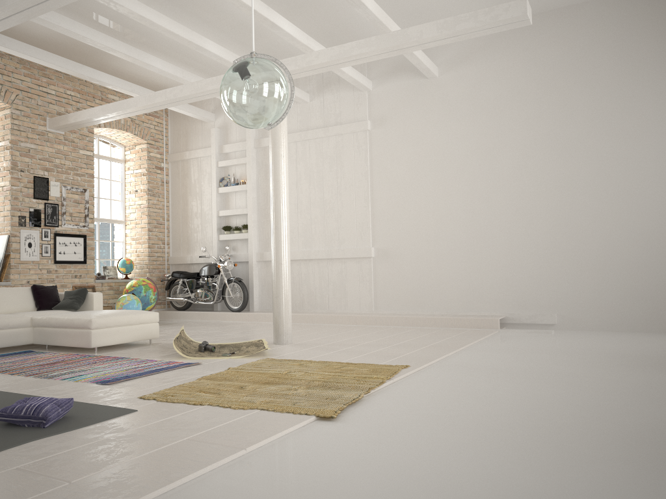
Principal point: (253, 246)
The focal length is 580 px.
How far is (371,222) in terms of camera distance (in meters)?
10.2

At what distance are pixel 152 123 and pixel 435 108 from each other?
19.1ft

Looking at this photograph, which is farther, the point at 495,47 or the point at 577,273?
the point at 495,47

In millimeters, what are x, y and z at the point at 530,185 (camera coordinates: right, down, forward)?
(4208, -927, 8799)

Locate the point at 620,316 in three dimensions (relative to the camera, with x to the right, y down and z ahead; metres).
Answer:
(5.14, 0.97, 8.11)

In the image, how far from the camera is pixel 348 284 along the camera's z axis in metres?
10.3

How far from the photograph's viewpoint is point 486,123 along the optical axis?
30.1 ft

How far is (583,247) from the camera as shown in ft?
27.5

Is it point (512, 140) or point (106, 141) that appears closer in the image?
point (512, 140)

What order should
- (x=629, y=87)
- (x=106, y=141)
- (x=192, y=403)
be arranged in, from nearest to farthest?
(x=192, y=403)
(x=629, y=87)
(x=106, y=141)

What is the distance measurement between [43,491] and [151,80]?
399 inches

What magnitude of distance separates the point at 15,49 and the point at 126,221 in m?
4.86

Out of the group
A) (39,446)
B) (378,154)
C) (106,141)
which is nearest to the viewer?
(39,446)

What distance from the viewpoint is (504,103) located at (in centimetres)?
904

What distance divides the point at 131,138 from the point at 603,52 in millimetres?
8442

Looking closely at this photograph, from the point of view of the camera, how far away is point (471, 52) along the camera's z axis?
934cm

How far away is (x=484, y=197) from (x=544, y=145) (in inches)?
44.4

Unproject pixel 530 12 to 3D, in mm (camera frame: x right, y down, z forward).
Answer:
(2925, -2469, 6116)

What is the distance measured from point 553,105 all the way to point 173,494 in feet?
27.9

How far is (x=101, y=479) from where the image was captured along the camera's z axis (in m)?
2.49

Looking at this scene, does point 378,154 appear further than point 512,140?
Yes

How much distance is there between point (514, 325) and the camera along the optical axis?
8855 mm

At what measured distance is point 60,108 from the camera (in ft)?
33.9
